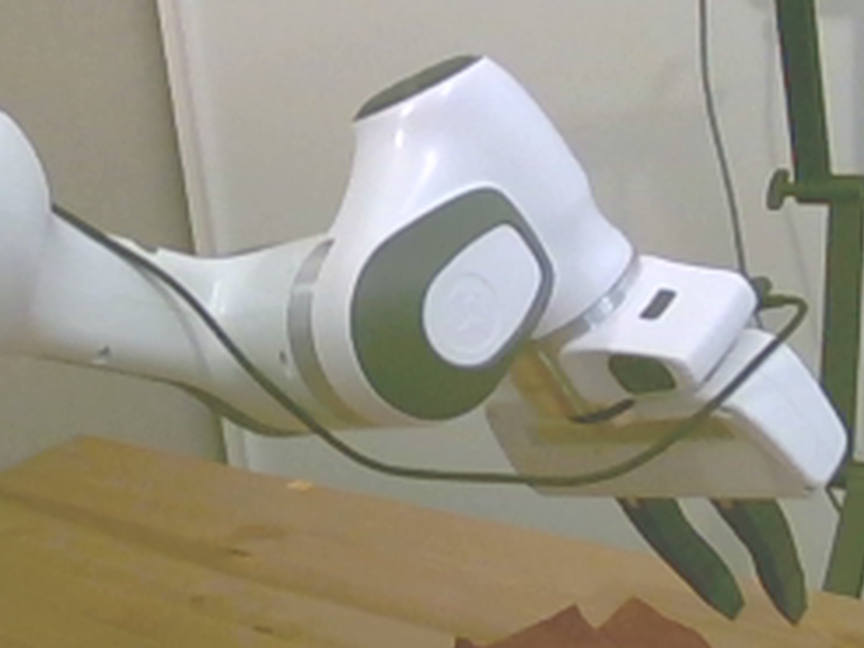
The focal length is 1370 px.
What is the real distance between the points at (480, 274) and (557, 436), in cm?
18.2
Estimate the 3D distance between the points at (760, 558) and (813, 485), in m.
0.086
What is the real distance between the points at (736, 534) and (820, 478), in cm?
8.6
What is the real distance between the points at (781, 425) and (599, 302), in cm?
9.6
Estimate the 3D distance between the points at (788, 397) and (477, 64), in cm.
20.4
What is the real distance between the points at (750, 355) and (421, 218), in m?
0.167
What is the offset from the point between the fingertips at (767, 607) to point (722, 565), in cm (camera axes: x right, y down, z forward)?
-2.1, -2.0, 1.2
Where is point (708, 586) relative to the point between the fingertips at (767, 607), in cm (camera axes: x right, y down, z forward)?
-3.1, -1.0, 0.4
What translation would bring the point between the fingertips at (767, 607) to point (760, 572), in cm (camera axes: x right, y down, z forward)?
-1.6, -2.6, -3.5
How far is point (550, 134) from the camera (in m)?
0.630
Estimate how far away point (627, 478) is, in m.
0.706
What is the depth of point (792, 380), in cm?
61.5
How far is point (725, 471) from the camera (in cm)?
65.0
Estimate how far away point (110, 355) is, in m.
0.621
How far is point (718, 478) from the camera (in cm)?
65.7
